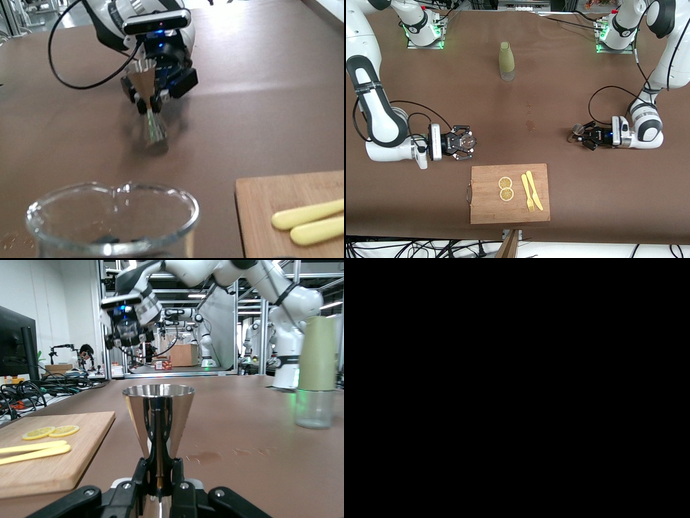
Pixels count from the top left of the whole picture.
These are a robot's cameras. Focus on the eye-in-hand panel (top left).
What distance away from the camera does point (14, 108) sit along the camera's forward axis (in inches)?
31.83

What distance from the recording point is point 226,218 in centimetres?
43.4

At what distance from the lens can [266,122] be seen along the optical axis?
1.975ft

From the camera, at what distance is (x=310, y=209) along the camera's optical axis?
0.392 metres

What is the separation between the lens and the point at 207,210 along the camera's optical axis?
0.448 meters

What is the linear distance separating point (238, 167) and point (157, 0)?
325 millimetres

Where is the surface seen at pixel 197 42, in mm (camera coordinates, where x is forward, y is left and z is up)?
(1027, -71, 249)

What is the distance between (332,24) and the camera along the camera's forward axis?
98.2cm

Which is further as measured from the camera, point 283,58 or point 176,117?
point 283,58

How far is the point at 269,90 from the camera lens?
0.701m

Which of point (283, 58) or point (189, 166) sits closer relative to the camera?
point (189, 166)

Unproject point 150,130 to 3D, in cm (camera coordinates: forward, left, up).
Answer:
(58.0, 3.5, -0.1)

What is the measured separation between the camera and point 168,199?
0.560 ft

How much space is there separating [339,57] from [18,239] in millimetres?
715

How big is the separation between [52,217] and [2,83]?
953 millimetres

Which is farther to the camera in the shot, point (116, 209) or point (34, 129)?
point (34, 129)

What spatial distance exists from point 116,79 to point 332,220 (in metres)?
0.618
